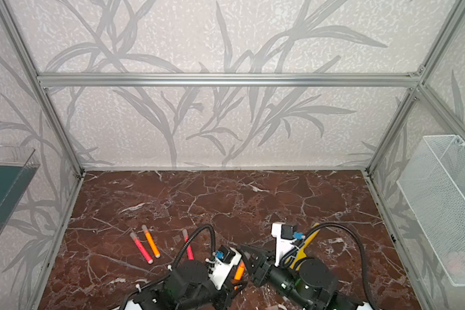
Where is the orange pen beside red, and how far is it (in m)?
(145, 228), 1.051 m
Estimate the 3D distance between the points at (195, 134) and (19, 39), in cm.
59.8
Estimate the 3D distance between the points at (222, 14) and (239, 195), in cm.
59.3
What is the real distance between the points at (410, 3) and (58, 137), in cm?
116.1
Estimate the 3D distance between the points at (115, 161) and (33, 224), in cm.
39.5
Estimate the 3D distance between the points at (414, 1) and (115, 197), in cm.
109.5
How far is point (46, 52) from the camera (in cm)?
91.0
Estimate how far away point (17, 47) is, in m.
0.866
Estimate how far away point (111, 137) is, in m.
1.163
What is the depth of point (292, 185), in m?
1.195
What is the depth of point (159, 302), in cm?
60.9
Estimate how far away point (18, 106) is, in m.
0.914
